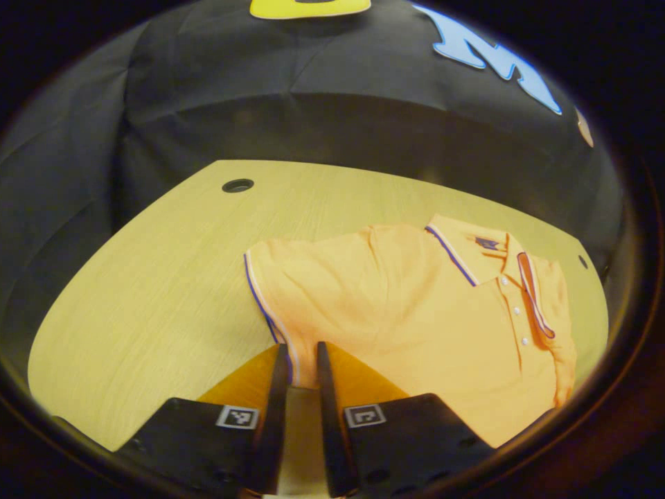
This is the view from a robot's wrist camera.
Query: what depth is the surface at (196, 316) at
(in inches)
Result: 8.1 in
Query: The surface at (196, 316) from the surface at (258, 145), distance (inches)?
Result: 21.8 in
Query: What's the depth to the surface at (258, 145) (inches)?
Result: 21.7 in
